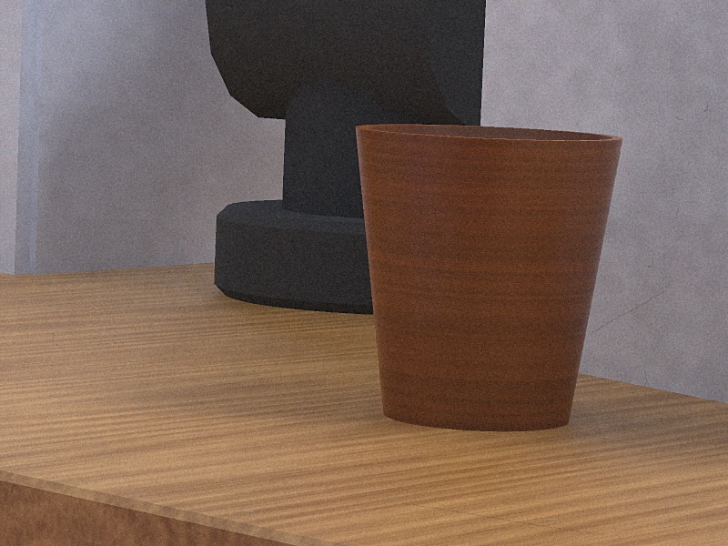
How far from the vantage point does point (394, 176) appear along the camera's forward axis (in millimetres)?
808

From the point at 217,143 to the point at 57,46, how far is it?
10.8cm

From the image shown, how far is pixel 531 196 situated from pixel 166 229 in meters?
0.475

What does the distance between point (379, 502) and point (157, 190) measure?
22.51 inches

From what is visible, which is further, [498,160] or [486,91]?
[486,91]

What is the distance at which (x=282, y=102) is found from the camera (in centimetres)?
114.4

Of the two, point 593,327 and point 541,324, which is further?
point 593,327

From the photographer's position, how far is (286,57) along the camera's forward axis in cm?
112.1

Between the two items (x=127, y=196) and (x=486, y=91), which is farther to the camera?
(x=127, y=196)

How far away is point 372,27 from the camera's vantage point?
109.3 cm

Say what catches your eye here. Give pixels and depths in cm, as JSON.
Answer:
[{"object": "cup", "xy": [482, 267], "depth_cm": 80.2}]

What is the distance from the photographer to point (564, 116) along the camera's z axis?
95.3 cm

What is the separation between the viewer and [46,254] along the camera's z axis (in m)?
1.201

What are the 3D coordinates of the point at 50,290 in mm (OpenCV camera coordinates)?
(-124, 7, 1136)

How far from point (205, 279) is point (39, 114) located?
9.8 cm

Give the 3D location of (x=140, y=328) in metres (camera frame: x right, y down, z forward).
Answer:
(-0.080, 0.020, 1.025)

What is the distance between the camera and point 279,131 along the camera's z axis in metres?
1.307

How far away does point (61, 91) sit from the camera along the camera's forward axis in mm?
1198
